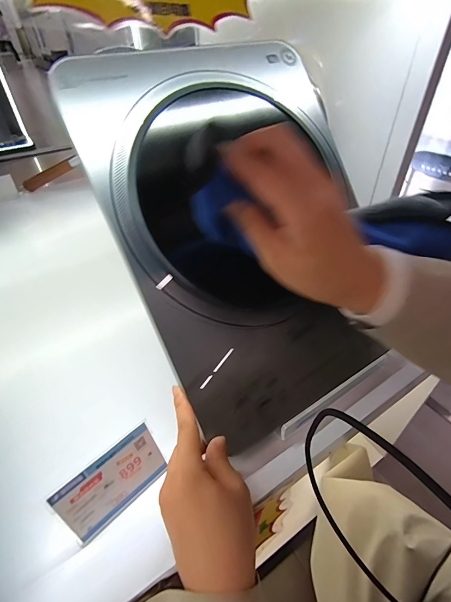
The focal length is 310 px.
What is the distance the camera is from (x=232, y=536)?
22.5 centimetres

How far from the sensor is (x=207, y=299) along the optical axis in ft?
1.04

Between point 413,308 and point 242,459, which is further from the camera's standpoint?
point 242,459

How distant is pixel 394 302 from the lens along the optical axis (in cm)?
24.2

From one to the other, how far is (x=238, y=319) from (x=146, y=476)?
18.1 cm

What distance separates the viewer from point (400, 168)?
1.556 feet

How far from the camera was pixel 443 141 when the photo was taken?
1.10 meters

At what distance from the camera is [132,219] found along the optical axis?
0.968 ft

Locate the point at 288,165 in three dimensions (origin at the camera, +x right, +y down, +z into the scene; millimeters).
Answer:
(41, -87, 202)

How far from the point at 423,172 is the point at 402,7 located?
941 mm

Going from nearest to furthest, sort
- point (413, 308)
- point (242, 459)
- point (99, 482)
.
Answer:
point (413, 308), point (99, 482), point (242, 459)

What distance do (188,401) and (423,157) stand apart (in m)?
1.32

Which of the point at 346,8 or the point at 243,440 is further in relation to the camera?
the point at 346,8

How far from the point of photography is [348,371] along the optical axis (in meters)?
0.39

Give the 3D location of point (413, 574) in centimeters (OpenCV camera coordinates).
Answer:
(22.7, 33.1, 37.9)

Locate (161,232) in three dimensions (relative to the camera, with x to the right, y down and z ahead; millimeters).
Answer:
(-62, -67, 307)

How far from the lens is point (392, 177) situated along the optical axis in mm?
489

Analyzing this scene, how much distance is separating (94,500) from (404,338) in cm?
31.1

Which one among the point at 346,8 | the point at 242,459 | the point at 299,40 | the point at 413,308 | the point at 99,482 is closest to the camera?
the point at 413,308

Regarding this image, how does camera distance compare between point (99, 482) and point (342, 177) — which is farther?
point (342, 177)

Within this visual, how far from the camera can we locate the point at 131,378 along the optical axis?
0.62m

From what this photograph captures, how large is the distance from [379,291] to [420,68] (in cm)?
37.1
